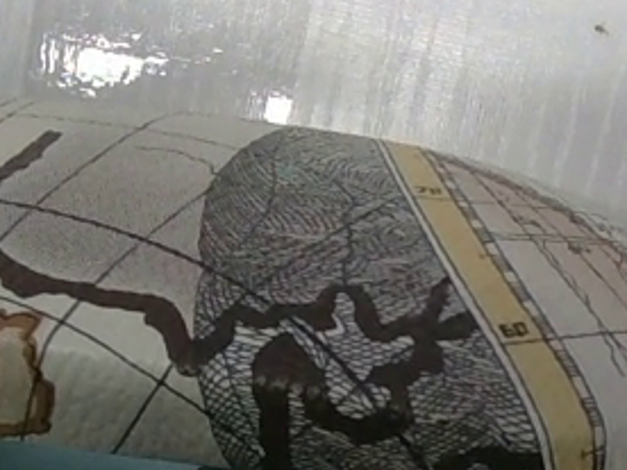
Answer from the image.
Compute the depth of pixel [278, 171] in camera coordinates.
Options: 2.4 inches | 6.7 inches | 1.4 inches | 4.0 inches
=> 4.0 inches
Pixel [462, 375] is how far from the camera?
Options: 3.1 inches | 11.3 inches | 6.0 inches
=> 3.1 inches
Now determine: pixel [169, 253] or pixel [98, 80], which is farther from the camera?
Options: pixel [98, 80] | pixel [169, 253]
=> pixel [98, 80]
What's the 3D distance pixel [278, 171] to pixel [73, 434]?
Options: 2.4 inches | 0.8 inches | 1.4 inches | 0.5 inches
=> 1.4 inches
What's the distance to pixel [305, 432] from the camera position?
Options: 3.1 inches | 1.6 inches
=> 3.1 inches
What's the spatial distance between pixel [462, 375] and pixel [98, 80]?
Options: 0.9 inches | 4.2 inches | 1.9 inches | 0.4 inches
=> 4.2 inches
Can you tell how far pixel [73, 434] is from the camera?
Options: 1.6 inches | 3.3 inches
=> 3.3 inches
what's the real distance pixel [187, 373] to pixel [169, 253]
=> 0.5 inches.
